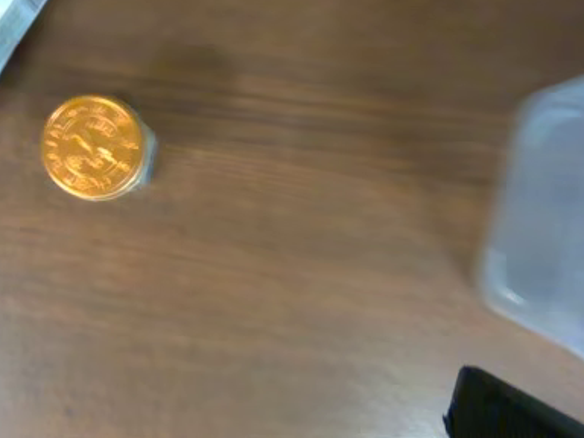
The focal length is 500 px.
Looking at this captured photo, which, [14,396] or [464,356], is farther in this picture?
[464,356]

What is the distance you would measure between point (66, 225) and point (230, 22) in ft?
0.416

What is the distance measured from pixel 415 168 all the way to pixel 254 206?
0.083 meters

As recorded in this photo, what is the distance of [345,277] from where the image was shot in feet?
0.839

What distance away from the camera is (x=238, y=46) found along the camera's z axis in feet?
0.779

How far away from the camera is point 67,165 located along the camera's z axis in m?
0.178

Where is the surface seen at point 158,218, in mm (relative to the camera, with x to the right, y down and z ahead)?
(-65, 0, 236)

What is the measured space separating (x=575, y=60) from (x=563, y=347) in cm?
14.7

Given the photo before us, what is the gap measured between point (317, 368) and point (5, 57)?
213 mm

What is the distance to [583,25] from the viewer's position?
0.270m

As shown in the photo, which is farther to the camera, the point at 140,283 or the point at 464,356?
the point at 464,356

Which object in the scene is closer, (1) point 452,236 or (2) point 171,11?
(2) point 171,11

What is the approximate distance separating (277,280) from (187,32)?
0.422ft

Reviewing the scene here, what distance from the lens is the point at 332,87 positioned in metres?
0.248

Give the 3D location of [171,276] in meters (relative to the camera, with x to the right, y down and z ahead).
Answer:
(-0.060, 0.028, 0.239)

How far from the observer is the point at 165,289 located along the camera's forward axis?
0.239 meters

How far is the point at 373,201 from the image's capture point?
10.07 inches

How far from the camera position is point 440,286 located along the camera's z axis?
26.6cm

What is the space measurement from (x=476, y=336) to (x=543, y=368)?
41 mm

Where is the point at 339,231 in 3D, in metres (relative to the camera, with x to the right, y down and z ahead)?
(0.023, 0.007, 0.254)

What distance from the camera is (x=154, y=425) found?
0.796 feet
